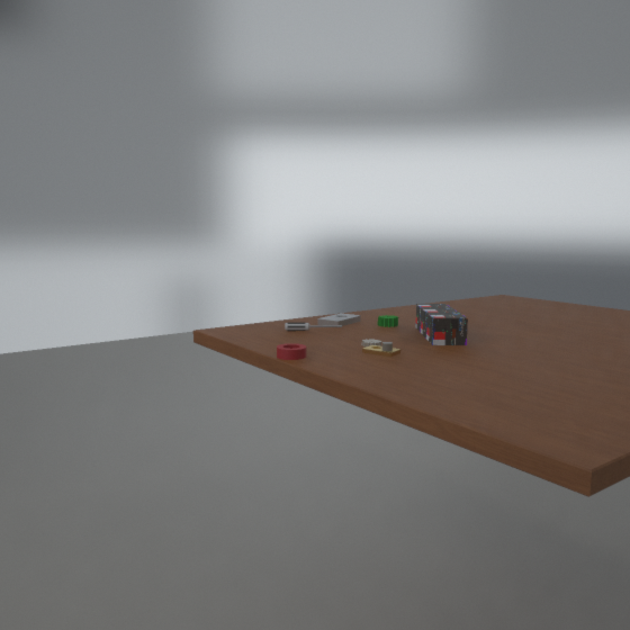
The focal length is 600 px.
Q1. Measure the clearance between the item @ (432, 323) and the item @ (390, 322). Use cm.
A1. 4cm

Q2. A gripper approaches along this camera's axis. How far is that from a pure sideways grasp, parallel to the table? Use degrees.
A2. 9°

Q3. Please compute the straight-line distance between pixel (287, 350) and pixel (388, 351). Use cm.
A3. 19cm

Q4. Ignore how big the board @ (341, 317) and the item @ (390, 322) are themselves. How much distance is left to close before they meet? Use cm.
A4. 6cm

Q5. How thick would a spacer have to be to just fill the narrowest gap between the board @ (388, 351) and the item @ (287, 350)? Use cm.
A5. 11cm

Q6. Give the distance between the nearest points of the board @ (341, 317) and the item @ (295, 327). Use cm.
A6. 4cm

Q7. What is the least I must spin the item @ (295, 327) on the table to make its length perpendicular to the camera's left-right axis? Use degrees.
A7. 87°

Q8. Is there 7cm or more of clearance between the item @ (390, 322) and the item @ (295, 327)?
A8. yep

